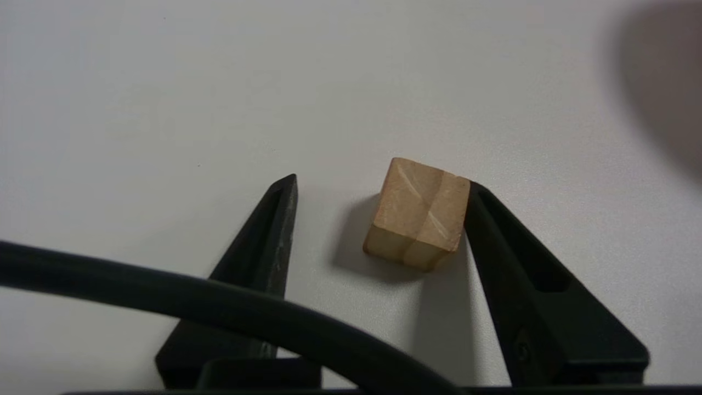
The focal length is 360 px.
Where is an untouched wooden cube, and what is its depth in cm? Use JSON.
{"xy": [415, 232], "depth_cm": 10.1}
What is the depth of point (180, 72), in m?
0.154
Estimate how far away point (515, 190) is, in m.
0.141
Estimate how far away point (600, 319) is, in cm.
7.6
